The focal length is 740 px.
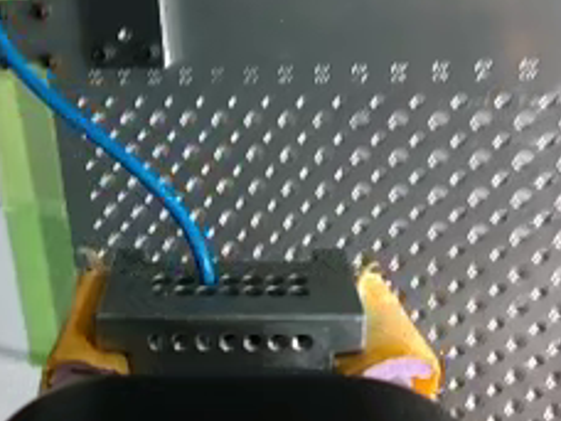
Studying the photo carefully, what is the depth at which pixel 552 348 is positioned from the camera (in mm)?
405

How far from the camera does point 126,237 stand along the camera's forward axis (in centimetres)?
46.5

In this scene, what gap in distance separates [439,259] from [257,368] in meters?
0.31

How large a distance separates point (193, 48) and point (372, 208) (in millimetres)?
133

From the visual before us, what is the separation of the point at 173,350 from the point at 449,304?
322mm

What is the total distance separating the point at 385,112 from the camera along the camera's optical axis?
15.32 inches

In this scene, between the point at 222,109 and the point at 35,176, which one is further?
the point at 35,176

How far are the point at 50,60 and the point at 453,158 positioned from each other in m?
0.24

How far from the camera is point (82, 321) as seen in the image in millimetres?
116

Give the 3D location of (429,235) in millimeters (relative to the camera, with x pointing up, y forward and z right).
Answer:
(-13, 403, 79)

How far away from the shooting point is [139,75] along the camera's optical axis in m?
0.42

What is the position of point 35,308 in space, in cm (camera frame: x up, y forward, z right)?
(-6.9, 50.9, -17.2)

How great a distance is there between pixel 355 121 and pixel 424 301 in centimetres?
10.6

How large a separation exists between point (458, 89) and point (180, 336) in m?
0.29

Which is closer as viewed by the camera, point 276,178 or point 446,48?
point 446,48

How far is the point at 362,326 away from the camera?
0.11 meters

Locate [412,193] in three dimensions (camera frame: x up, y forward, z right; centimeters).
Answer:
(0.9, 39.9, 6.9)

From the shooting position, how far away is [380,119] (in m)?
0.39

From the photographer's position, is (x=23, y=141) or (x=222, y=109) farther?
(x=23, y=141)

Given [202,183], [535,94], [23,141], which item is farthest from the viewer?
[23,141]

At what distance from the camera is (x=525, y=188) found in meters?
0.38

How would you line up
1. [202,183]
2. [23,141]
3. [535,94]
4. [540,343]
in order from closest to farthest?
[535,94] < [540,343] < [202,183] < [23,141]

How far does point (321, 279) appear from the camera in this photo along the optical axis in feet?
0.39
